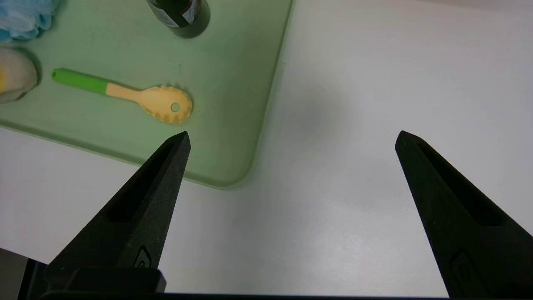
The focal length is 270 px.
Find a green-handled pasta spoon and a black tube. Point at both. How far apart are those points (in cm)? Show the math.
Green-handled pasta spoon: pixel (124, 92), depth ≈ 28.7 cm
Black tube: pixel (178, 12), depth ≈ 24.0 cm
Offset in the image plane ≈ 9.5 cm
Depth offset = 28.7 − 24.0 = 4.7 cm
Total distance = √(offset in the image plane² + depth offset²) = √(9.5² + 4.7²) = 10.6 cm
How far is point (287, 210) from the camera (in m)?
0.276
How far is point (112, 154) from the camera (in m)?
0.301
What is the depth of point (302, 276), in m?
0.271
